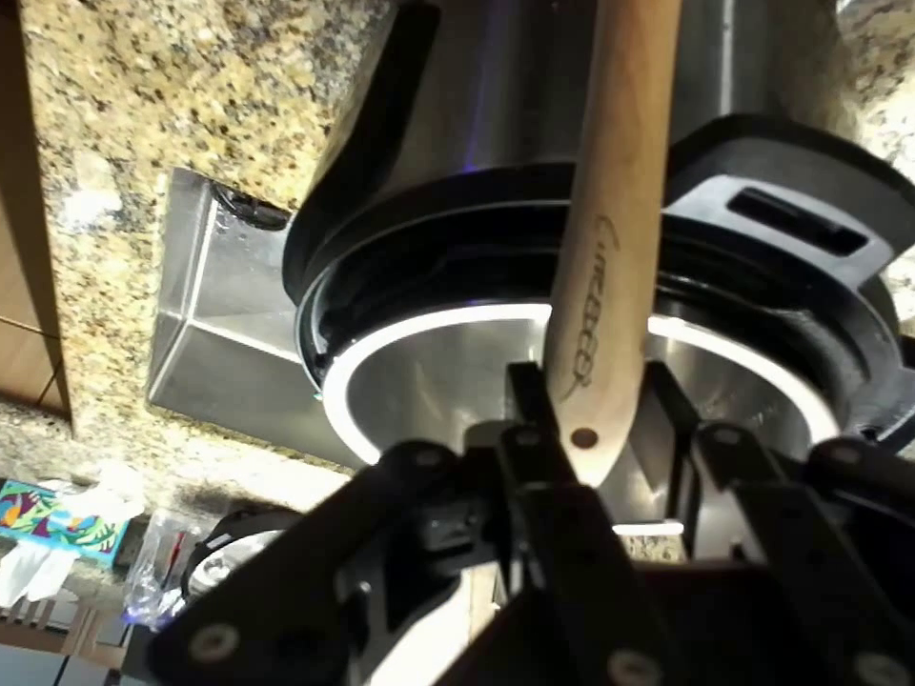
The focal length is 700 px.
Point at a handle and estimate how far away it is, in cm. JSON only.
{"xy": [603, 284], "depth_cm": 14.9}
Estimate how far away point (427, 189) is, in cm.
21.7
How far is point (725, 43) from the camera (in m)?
0.252
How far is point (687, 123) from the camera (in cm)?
22.7
